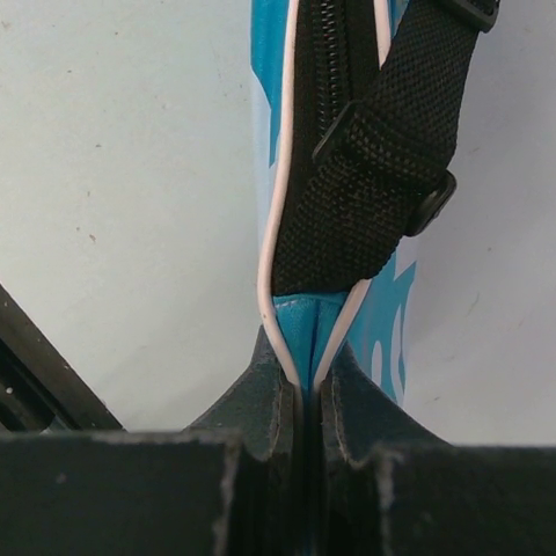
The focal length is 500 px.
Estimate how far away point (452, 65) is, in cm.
11.0
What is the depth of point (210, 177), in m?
0.298
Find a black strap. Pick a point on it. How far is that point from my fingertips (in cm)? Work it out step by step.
Where the fingertips would meet: pixel (309, 335), depth ≈ 14.9 cm
Black strap: pixel (380, 188), depth ≈ 10.1 cm
Forward = object depth - fingertip depth = 10.1 - 14.9 = -4.8 cm
Right of the fingertips ≈ 1.5 cm
Down from the fingertips ≈ -3.5 cm
Straight-line distance = √(forward² + right² + down²) = √((-4.8)² + 1.5² + (-3.5)²) = 6.1 cm
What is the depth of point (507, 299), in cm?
36.1
